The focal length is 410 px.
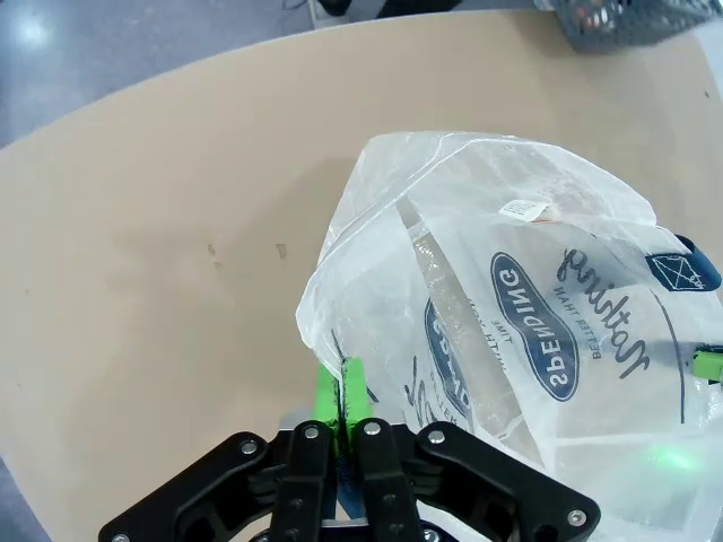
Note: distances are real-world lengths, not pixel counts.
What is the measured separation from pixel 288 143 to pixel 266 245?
90 mm

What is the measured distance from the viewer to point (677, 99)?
447 mm

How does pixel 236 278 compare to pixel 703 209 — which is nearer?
pixel 236 278

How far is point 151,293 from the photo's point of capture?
316 millimetres

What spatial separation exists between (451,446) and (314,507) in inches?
1.56

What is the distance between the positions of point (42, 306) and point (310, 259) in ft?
0.84

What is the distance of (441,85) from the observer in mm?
365

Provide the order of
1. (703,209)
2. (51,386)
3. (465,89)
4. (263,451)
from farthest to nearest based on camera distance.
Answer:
1. (703,209)
2. (465,89)
3. (51,386)
4. (263,451)

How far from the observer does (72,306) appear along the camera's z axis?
11.81 inches

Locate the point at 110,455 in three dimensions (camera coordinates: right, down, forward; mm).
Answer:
(-234, 167, 307)

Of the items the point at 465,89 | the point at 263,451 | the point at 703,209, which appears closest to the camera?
the point at 263,451

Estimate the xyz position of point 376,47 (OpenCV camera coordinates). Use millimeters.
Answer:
(15, -220, 352)

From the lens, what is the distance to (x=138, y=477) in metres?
0.31

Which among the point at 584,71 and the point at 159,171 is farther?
the point at 584,71

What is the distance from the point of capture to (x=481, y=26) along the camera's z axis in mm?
374

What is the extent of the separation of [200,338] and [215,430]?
0.08 m

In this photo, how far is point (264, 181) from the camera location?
33.5cm

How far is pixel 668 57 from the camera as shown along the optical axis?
445 millimetres

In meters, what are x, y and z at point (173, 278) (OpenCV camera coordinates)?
(-0.158, 0.001, 0.320)

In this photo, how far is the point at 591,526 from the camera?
6.5 cm

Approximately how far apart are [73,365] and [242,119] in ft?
0.88

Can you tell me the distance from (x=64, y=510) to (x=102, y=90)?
4.262 ft

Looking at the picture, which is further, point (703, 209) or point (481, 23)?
point (703, 209)
